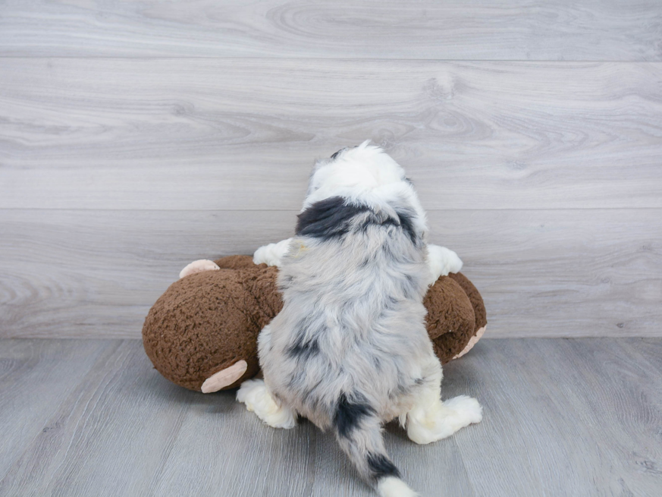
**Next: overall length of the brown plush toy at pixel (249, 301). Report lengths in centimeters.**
38.0 centimeters.

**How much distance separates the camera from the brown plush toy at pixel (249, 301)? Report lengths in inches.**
32.8 inches.

